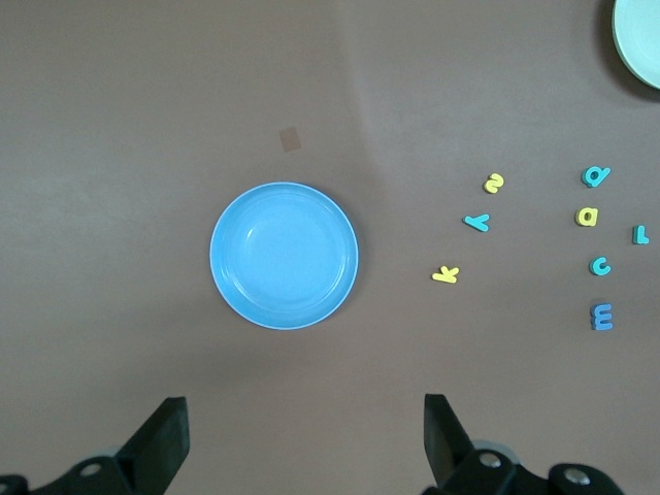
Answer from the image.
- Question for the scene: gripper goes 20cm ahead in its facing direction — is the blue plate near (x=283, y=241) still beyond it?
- Yes.
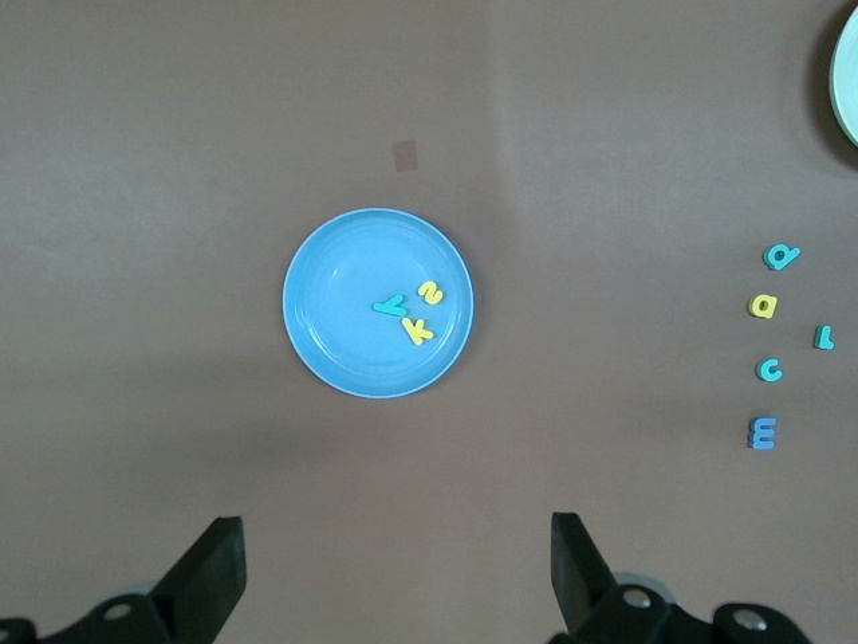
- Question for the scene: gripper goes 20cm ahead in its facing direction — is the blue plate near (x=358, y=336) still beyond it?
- Yes.
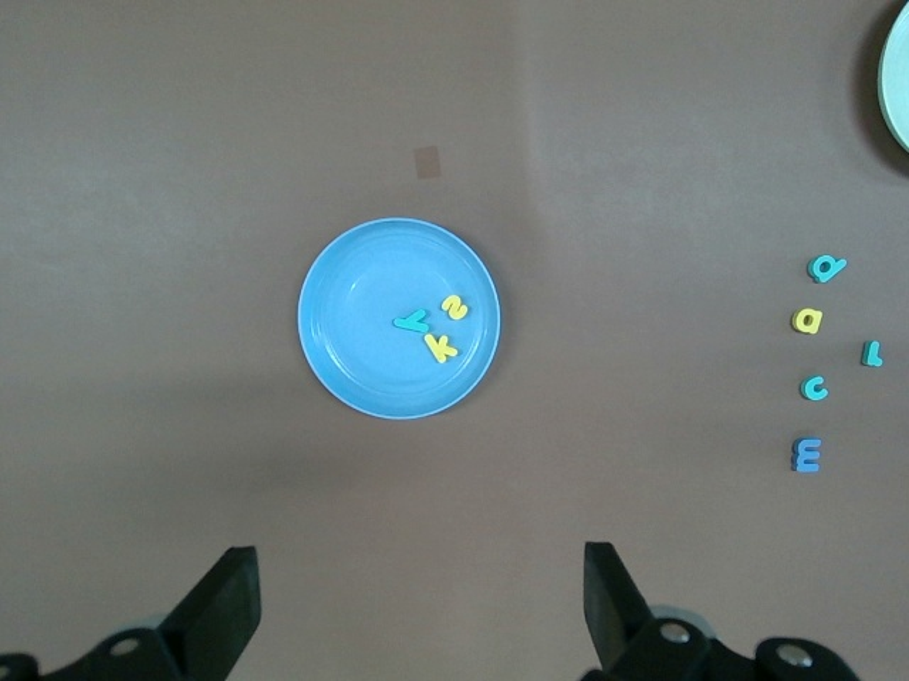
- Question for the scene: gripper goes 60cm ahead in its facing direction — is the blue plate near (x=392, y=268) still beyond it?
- No.
